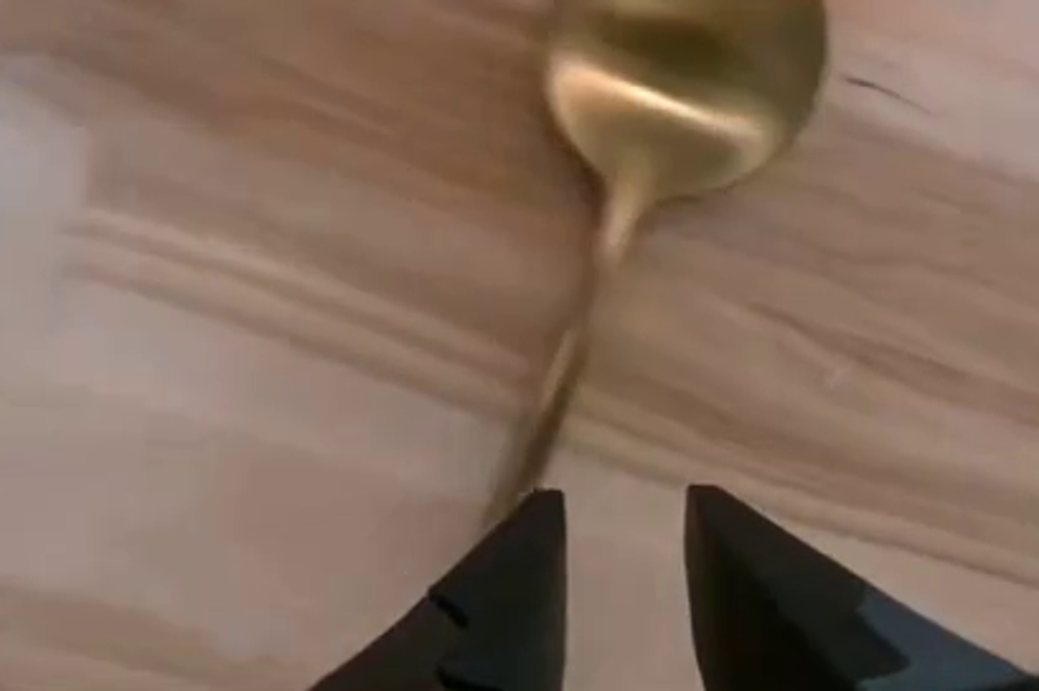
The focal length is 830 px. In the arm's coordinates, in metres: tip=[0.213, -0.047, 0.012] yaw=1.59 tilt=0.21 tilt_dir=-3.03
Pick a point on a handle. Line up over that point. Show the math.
Handle: at (547, 433)
Spot straight below the gripper: (616, 469)
Offset right in the picture: about -0.011 m
Offset up in the picture: about 0.006 m
Picture right, in the arm's axes = (cos(yaw), sin(yaw)) = (cos(1.59), sin(1.59)) = (-0.019, 1.000)
Picture up, in the arm's axes = (-sin(yaw), cos(yaw)) = (-1.000, -0.019)
Move = offset right * picture right + offset up * picture up = -0.011 * (-0.019, 1.000) + 0.006 * (-1.000, -0.019) = (-0.006, -0.011) m
New position = tip + move = (0.213, -0.047) + (-0.006, -0.011) = (0.207, -0.058) m
Distance to move = sqrt((-0.006)^2 + (-0.011)^2) = 0.013 m
Lined up to begin with (within 0.02 m)? 0.013 < 0.02, so yes
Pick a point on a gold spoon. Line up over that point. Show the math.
Gold spoon: at (674, 52)
Spot straight below the gripper: (616, 469)
Offset right in the picture: about 0.007 m
Offset up in the picture: about 0.063 m
Picture right, in the arm's axes = (cos(yaw), sin(yaw)) = (cos(1.59), sin(1.59)) = (-0.019, 1.000)
Picture up, in the arm's axes = (-sin(yaw), cos(yaw)) = (-1.000, -0.019)
Move = offset right * picture right + offset up * picture up = 0.007 * (-0.019, 1.000) + 0.063 * (-1.000, -0.019) = (-0.063, 0.006) m
New position = tip + move = (0.213, -0.047) + (-0.063, 0.006) = (0.150, -0.041) m
Distance to move = sqrt((-0.063)^2 + 0.006^2) = 0.063 m
Lined up to begin with (within 0.02 m)? 0.063 >= 0.02, so no
